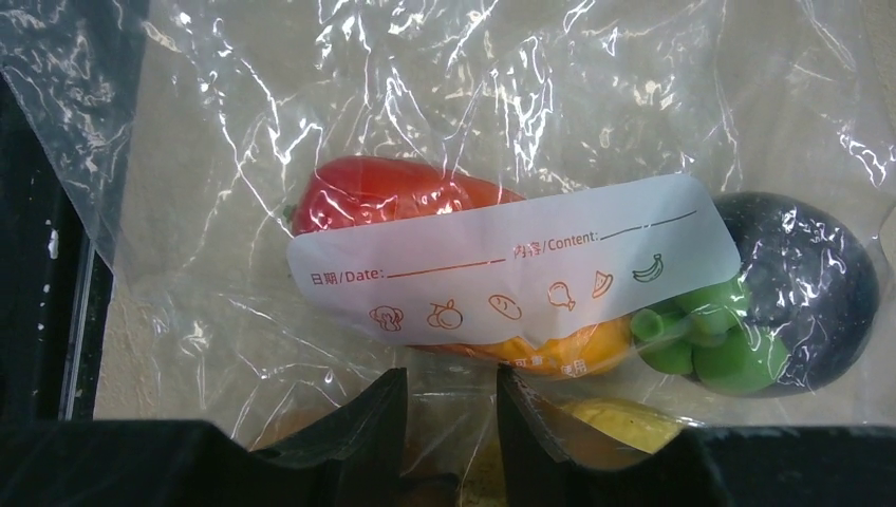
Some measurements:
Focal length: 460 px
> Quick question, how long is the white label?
11.1 centimeters
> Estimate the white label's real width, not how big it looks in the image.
3.7 centimeters
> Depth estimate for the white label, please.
11.7 centimeters
